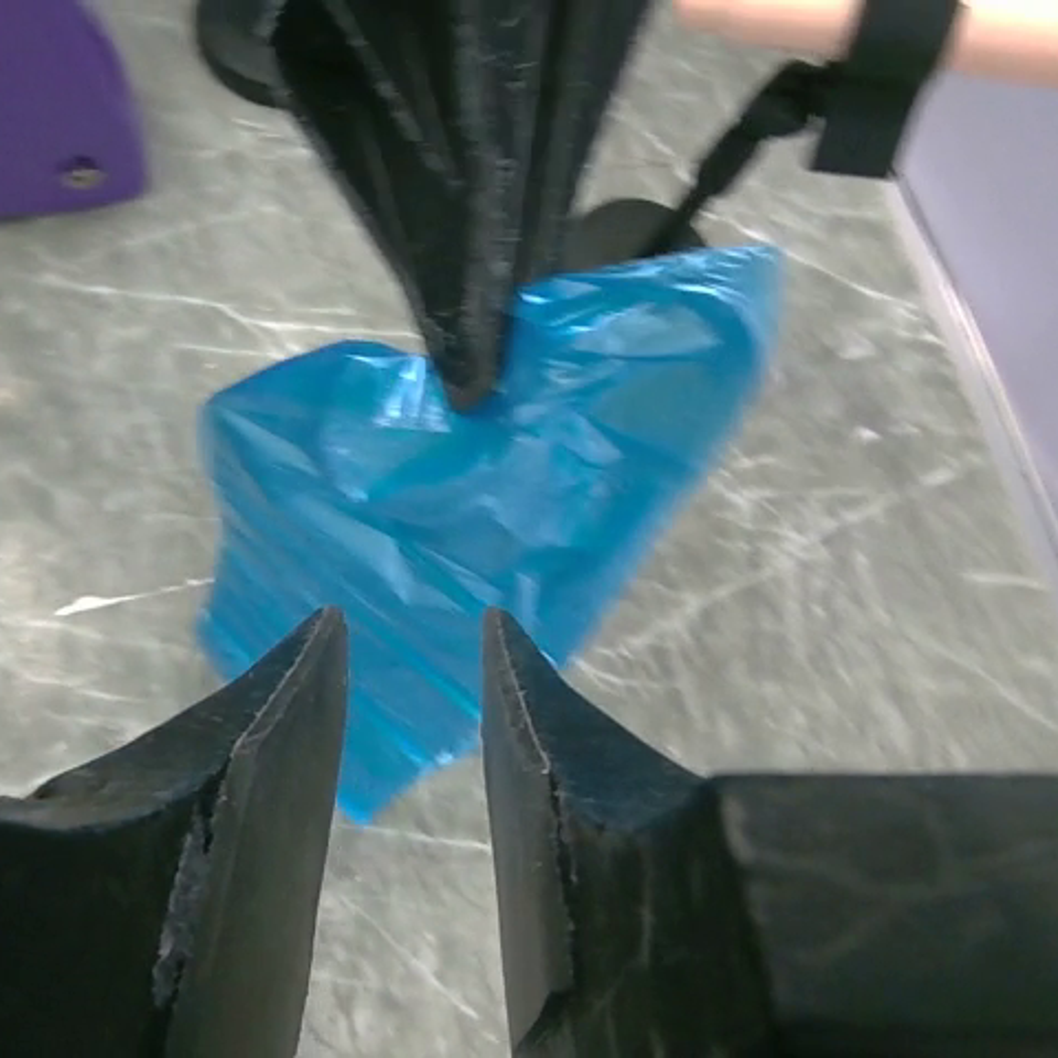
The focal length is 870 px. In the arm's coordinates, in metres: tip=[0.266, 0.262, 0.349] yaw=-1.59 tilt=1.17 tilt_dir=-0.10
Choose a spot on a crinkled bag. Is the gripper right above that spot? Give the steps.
Crinkled bag: at (393, 508)
Where the gripper would land: (322, 732)
Gap right in the picture: about -0.001 m
Gap up in the picture: about 0.032 m
Picture right, in the arm's axes = (cos(yaw), sin(yaw)) = (cos(-1.59), sin(-1.59)) = (-0.019, -1.000)
Picture up, in the arm's axes = (-sin(yaw), cos(yaw)) = (1.000, -0.019)
Move = gap right * picture right + gap up * picture up = -0.001 * (-0.019, -1.000) + 0.032 * (1.000, -0.019) = (0.032, 0.000) m
Goal = tip + move = (0.266, 0.262) + (0.032, 0.000) = (0.298, 0.262) m
Length of the move = sqrt(0.032^2 + 0.000^2) = 0.032 m
Lined up (within 0.02 m)? 0.032 >= 0.02, so no
